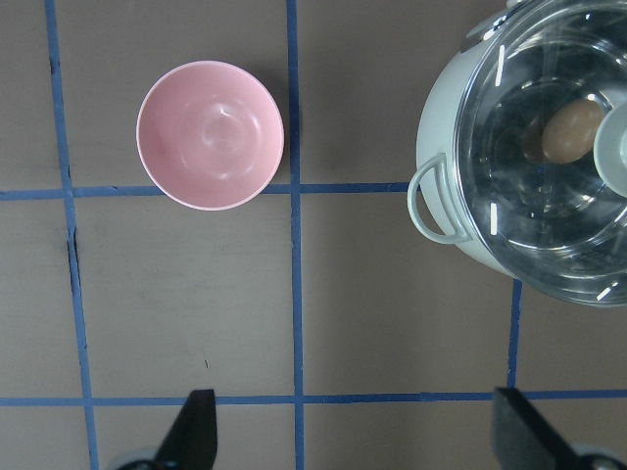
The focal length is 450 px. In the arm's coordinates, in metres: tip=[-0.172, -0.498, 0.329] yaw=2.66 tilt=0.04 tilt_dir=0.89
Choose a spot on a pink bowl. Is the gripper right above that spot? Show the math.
Pink bowl: at (210, 126)
Going straight down, the gripper lands at: (330, 245)
Offset right in the image ≈ -0.120 m
Offset up in the image ≈ 0.124 m
Image right, in the arm's axes = (cos(yaw), sin(yaw)) = (cos(2.66), sin(2.66)) = (-0.886, 0.463)
Image up, in the arm's axes = (-sin(yaw), cos(yaw)) = (-0.463, -0.886)
Move = offset right × image right + offset up × image up = -0.120 × (-0.886, 0.463) + 0.124 × (-0.463, -0.886) = (0.049, -0.165) m
Target = tip + move = (-0.172, -0.498) + (0.049, -0.165) = (-0.123, -0.663) m
Distance to move = √(0.049² + (-0.165)²) = 0.172 m
Lined up (within 0.02 m)? 0.172 ≥ 0.02, so no
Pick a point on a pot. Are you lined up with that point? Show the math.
Pot: at (521, 175)
Going straight down, the gripper lands at: (330, 245)
Offset right in the image ≈ 0.181 m
Offset up in the image ≈ 0.073 m
Image right, in the arm's axes = (cos(yaw), sin(yaw)) = (cos(2.66), sin(2.66)) = (-0.886, 0.463)
Image up, in the arm's axes = (-sin(yaw), cos(yaw)) = (-0.463, -0.886)
Move = offset right × image right + offset up × image up = 0.181 × (-0.886, 0.463) + 0.073 × (-0.463, -0.886) = (-0.194, 0.019) m
Target = tip + move = (-0.172, -0.498) + (-0.194, 0.019) = (-0.366, -0.479) m
Distance to move = √((-0.194)² + 0.019²) = 0.195 m
Lined up (within 0.02 m)? 0.195 ≥ 0.02, so no
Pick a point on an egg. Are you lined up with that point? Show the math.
Egg: at (569, 132)
Going straight down, the gripper lands at: (330, 245)
Offset right in the image ≈ 0.210 m
Offset up in the image ≈ 0.111 m
Image right, in the arm's axes = (cos(yaw), sin(yaw)) = (cos(2.66), sin(2.66)) = (-0.886, 0.463)
Image up, in the arm's axes = (-sin(yaw), cos(yaw)) = (-0.463, -0.886)
Move = offset right × image right + offset up × image up = 0.210 × (-0.886, 0.463) + 0.111 × (-0.463, -0.886) = (-0.237, -0.001) m
Target = tip + move = (-0.172, -0.498) + (-0.237, -0.001) = (-0.409, -0.499) m
Distance to move = √((-0.237)² + (-0.001)²) = 0.237 m
Lined up (within 0.02 m)? 0.237 ≥ 0.02, so no
